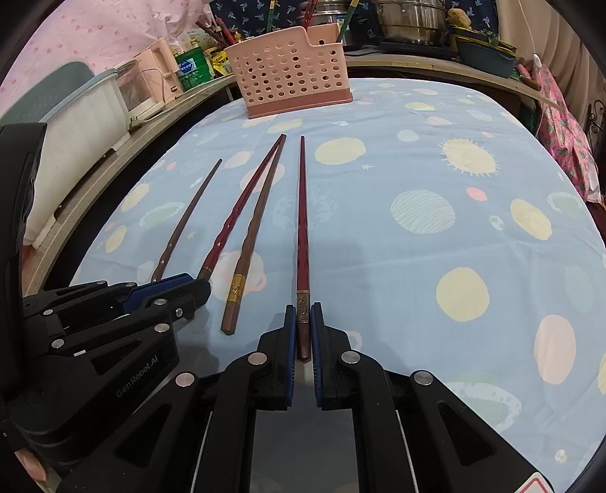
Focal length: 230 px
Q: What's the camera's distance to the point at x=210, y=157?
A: 0.296 metres, roughly.
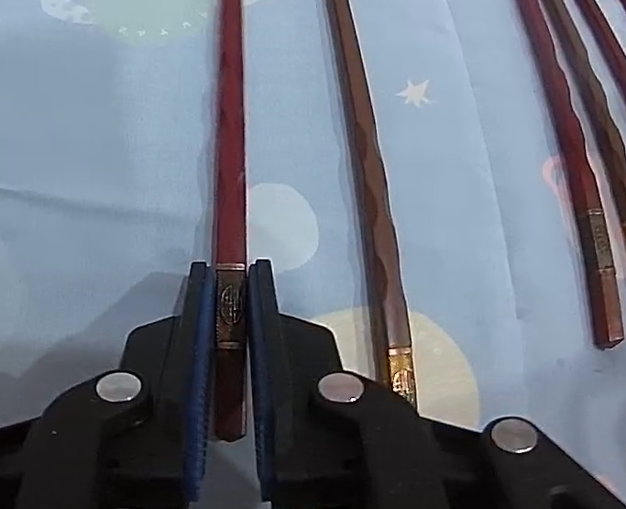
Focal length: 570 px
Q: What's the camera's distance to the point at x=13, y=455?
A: 0.066 metres, roughly.
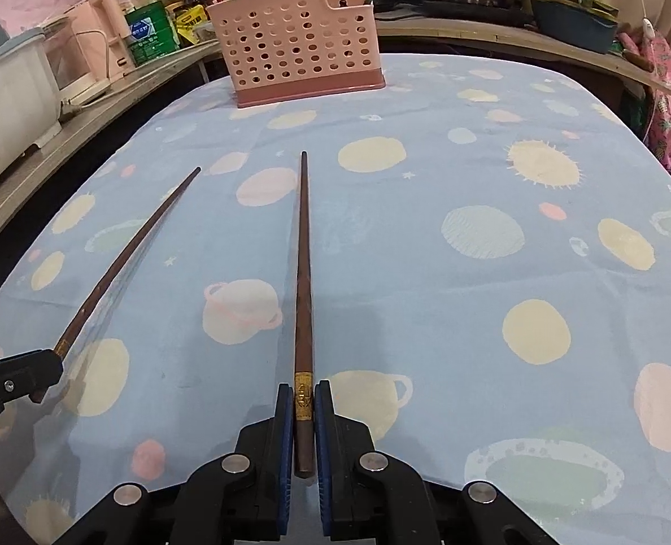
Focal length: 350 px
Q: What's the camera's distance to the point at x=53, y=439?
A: 0.133 metres, roughly.
